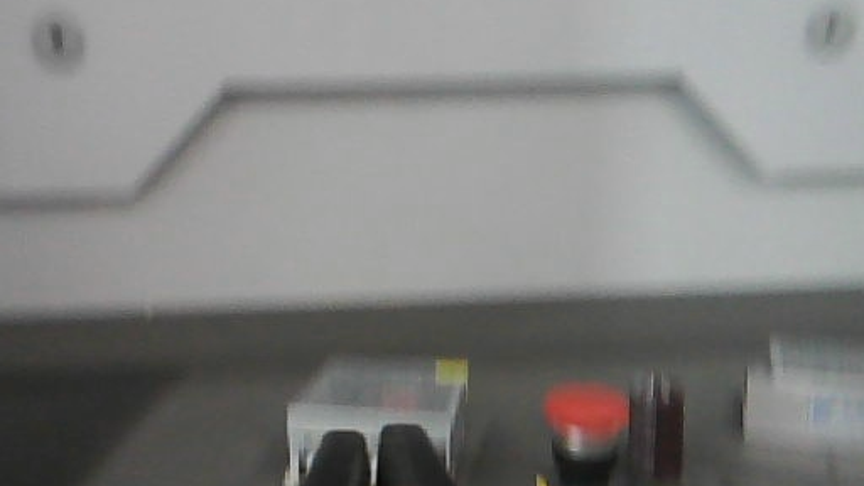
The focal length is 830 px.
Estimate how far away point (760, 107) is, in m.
0.951
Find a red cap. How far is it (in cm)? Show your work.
Pixel: (588, 405)
Edge pixels: (545, 410), (628, 410)
Size in the image = 628 - 545 = 83 px
Actual size: about 3.7 cm
Distance from the camera = focal length * actual size / size in the image = 830 * 3.7 / 83 = 37.0 cm
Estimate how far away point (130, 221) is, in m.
0.957
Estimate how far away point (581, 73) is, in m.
0.927
